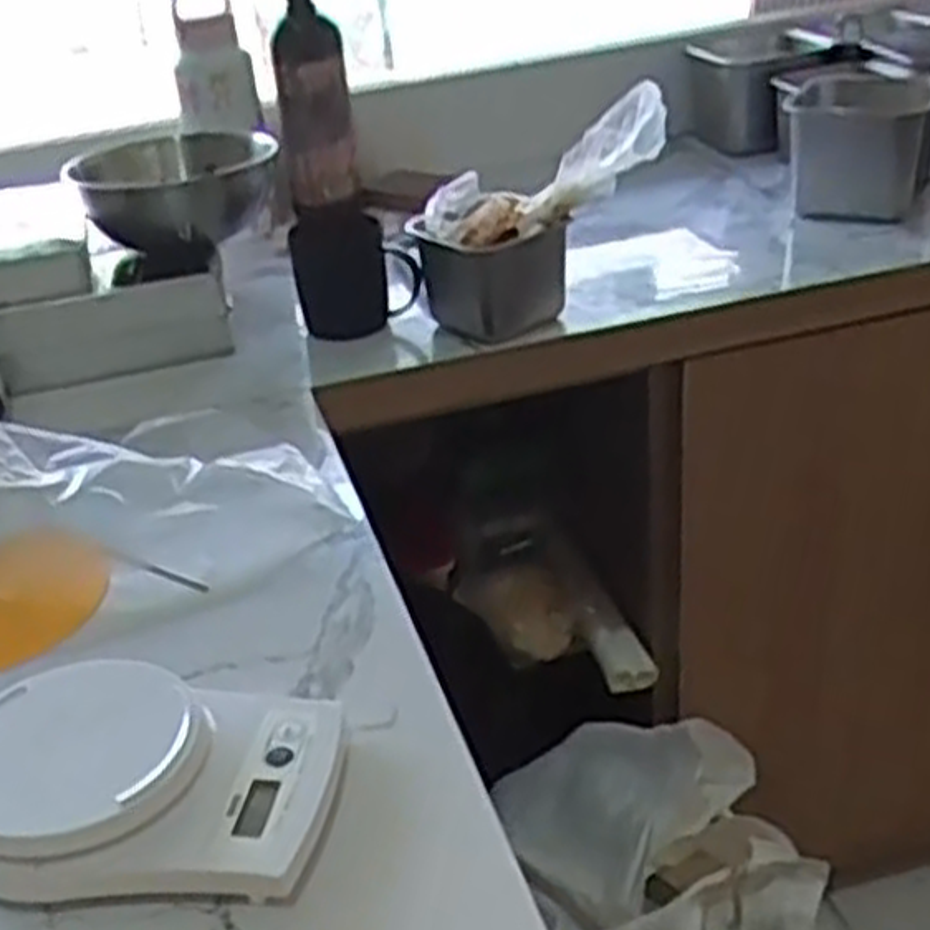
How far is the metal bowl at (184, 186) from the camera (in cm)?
111.4
